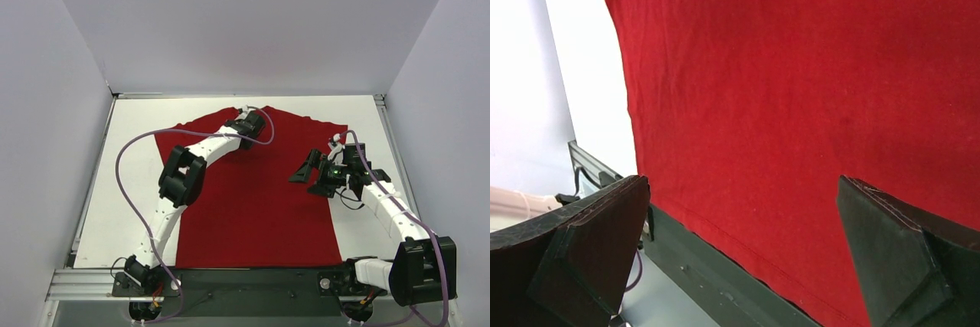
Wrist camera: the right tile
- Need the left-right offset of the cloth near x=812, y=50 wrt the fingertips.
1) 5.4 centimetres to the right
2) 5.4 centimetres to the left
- 1
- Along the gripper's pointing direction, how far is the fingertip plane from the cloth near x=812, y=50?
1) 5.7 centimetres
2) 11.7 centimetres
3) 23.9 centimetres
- 2
